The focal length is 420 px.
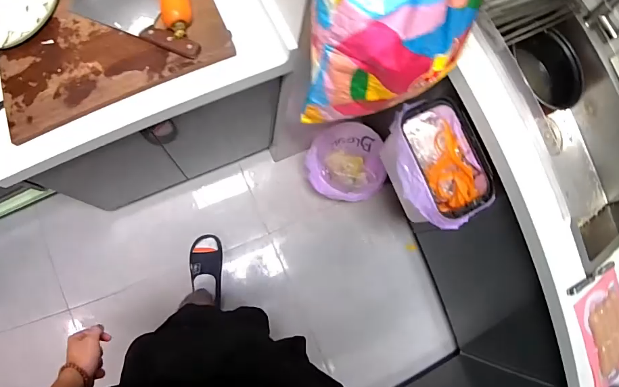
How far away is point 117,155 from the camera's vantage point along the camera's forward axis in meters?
1.215

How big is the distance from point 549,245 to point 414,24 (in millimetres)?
554

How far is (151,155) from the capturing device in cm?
125.0

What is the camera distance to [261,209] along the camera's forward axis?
1522 millimetres

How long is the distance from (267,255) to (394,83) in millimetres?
1062

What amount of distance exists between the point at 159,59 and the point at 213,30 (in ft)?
0.356

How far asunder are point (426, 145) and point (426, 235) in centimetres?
56.5

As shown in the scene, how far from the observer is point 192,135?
144.1 centimetres

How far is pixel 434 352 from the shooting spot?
4.753 ft

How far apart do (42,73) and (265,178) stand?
0.962m

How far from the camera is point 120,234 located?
1.430m

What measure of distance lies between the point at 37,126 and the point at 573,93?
1.244m

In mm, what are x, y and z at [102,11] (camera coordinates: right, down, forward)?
(-586, -519, 1010)

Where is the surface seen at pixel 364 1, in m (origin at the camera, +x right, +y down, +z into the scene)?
(0.068, -0.216, 0.441)

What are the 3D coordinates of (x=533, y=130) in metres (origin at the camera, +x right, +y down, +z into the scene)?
(0.473, -0.117, 0.777)

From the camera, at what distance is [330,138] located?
1375mm

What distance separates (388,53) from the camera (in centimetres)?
49.1

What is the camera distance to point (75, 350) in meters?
0.548
